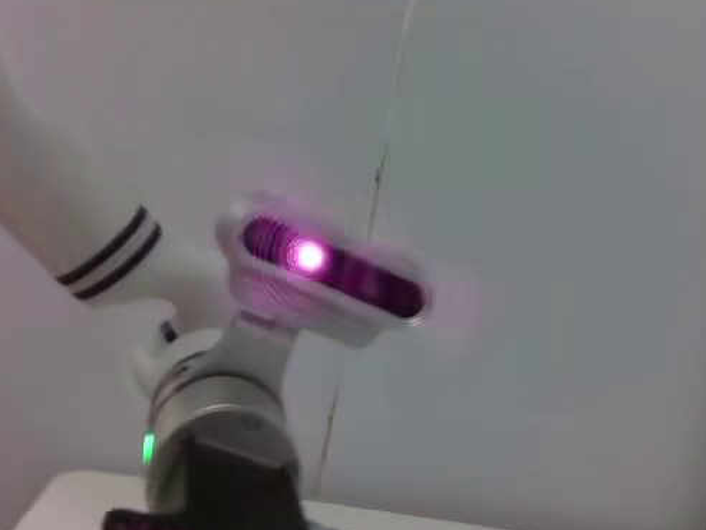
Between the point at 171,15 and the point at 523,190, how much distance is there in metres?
0.32

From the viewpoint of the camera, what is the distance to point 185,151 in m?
0.71

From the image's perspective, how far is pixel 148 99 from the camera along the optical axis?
697mm

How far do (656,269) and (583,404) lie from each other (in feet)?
0.46

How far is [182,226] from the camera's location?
0.72 metres

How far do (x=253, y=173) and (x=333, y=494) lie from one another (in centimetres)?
29.6

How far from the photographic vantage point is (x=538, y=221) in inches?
29.13

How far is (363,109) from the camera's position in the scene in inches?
27.80

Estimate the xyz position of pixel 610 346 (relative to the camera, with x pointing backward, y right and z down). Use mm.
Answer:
(-776, 233, 74)

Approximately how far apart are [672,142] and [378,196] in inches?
10.19

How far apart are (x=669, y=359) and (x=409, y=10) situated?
0.39m

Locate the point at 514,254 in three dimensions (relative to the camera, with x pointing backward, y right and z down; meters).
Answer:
(-0.745, 0.140, -0.009)

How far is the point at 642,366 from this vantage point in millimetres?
785

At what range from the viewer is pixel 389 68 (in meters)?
0.70

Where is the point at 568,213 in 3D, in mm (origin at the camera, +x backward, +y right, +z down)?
(-741, 186, -45)

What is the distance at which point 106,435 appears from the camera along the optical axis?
2.478ft

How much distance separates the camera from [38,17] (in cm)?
67.7

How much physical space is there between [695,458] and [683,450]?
0.01 meters
